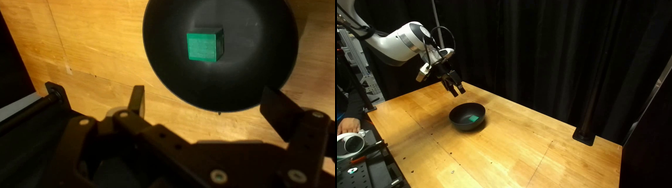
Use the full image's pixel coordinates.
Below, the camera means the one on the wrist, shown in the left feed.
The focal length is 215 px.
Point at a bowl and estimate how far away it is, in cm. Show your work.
Position in the image: (249, 80)
Endpoints: (144, 44), (298, 44)
Span in the image = 298 - 144 = 154 px
Physical span ≈ 18.2 cm
Distance = focal length * physical span / span in the image = 215 * 18.2 / 154 = 25.4 cm
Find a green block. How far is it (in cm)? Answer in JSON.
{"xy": [202, 47], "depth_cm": 27.7}
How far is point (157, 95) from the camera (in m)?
0.419
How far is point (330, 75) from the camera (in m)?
0.252
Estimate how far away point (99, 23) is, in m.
0.415
